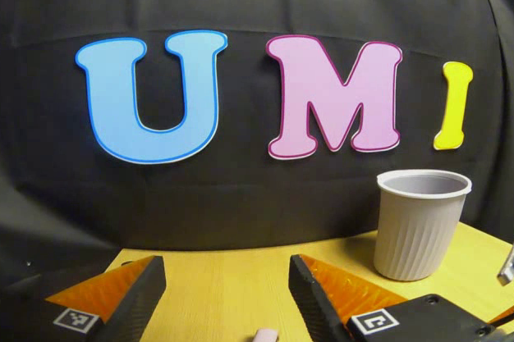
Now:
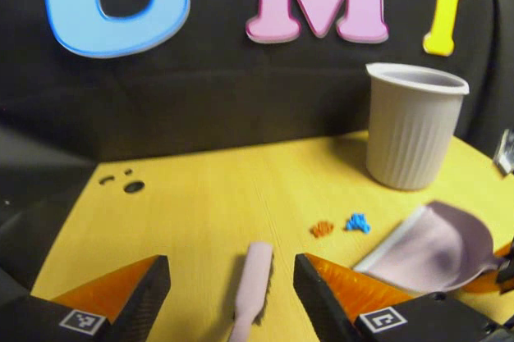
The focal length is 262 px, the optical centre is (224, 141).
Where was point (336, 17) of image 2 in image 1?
[350, 131]
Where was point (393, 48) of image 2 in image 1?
[404, 152]
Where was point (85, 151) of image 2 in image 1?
[112, 237]
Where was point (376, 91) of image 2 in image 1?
[385, 200]
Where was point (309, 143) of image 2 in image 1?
[322, 243]
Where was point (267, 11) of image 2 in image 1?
[287, 130]
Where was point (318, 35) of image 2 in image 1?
[333, 149]
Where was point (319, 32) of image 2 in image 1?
[334, 147]
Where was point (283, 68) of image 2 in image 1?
[300, 179]
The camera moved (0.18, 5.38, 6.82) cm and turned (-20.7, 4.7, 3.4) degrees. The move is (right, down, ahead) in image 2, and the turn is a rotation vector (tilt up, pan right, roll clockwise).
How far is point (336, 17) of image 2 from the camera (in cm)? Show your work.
Same point in image 1: (350, 131)
Lens distortion: too large to triangulate
Depth by eye ~ 47.7 cm
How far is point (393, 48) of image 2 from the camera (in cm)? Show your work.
Same point in image 1: (404, 152)
Lens distortion: too large to triangulate
Depth by eye ~ 51.5 cm
